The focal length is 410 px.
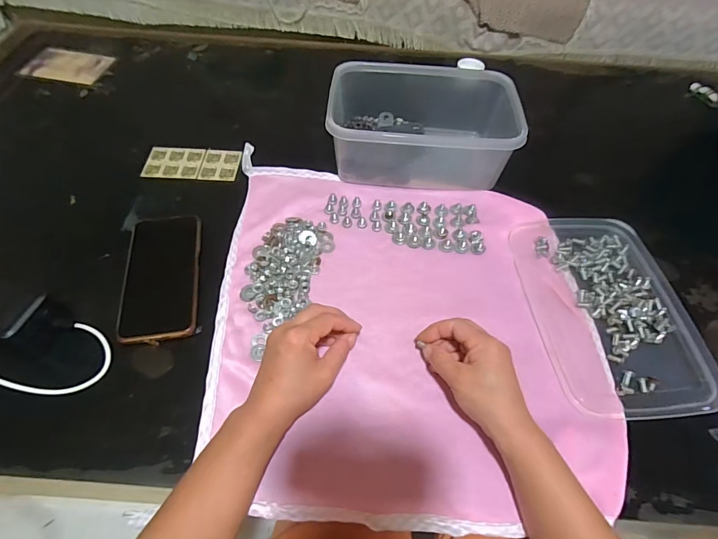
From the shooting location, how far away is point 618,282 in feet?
1.521

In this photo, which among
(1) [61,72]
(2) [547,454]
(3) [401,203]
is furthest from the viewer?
(1) [61,72]

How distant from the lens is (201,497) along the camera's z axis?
0.300 metres

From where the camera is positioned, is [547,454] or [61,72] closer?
[547,454]

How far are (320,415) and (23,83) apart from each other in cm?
70.4

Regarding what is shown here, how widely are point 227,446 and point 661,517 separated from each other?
1.207 ft

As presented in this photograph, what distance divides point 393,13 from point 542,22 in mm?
389

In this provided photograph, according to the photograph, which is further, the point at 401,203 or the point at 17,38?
the point at 17,38

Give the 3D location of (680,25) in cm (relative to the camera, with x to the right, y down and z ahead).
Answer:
(81.4, -61.7, 104.8)

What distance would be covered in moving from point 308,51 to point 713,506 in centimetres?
78.2

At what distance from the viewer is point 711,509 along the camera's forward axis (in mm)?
354

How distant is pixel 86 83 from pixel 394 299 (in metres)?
0.620

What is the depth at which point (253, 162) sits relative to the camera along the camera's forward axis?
0.560 meters

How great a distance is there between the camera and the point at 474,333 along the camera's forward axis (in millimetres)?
366

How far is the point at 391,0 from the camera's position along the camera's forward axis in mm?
1062

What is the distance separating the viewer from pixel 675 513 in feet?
1.108

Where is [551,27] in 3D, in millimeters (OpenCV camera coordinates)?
(503, -634, 1082)

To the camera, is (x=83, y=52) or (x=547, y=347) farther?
(x=83, y=52)

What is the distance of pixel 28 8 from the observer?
1190mm

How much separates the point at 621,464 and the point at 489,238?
267mm

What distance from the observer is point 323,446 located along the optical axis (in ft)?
1.186

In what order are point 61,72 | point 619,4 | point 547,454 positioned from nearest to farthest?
point 547,454
point 61,72
point 619,4

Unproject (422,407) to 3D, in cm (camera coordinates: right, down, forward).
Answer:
(6.0, 13.1, 38.4)
